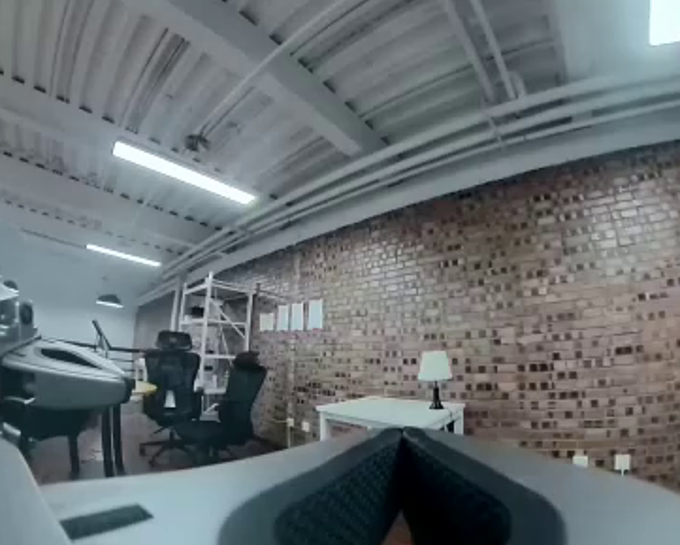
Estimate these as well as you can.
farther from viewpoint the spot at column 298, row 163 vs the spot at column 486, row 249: The spot at column 298, row 163.
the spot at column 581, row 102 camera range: 1.14 m.
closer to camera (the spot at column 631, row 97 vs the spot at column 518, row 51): The spot at column 631, row 97.
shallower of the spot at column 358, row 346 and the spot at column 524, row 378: The spot at column 524, row 378.
